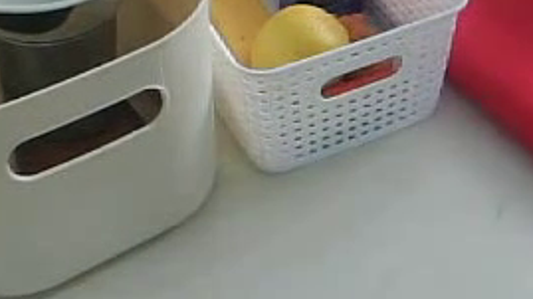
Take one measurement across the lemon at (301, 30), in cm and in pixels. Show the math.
True size ≈ 5.4 cm
Opposite edges: (253, 47), (337, 19)
Apparent size = √((337 − 253)² + (47 − 19)²) = 89 px
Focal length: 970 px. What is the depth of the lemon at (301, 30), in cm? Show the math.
Depth = focal length × true size / apparent size = 970 × 5.4 / 89 = 58.9 cm
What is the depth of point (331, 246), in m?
0.540
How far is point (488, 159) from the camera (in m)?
0.586
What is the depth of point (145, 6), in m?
0.552
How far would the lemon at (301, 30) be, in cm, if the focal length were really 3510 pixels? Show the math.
Depth = focal length × true size / apparent size = 3510 × 5.4 / 89 = 213.0 cm
